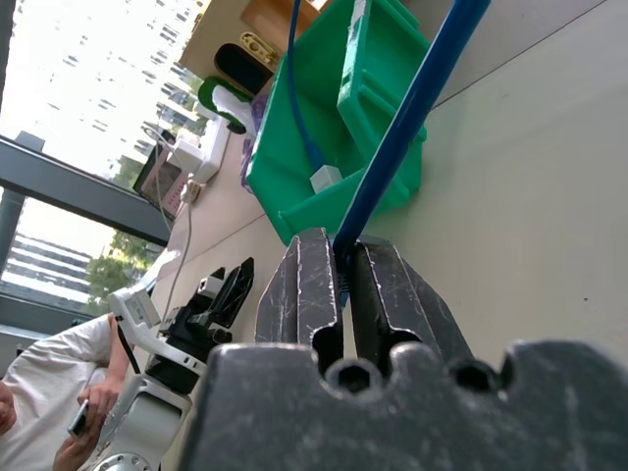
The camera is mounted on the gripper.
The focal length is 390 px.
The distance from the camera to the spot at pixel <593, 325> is 5.7 inches.
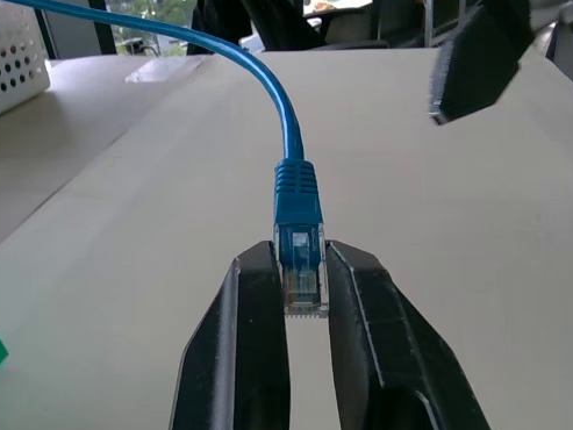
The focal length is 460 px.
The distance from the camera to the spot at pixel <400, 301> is 2.9 inches.
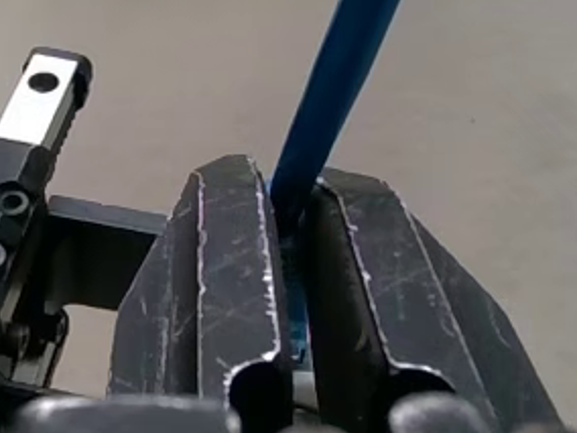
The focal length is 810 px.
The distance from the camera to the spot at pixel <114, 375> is 2.5 inches.
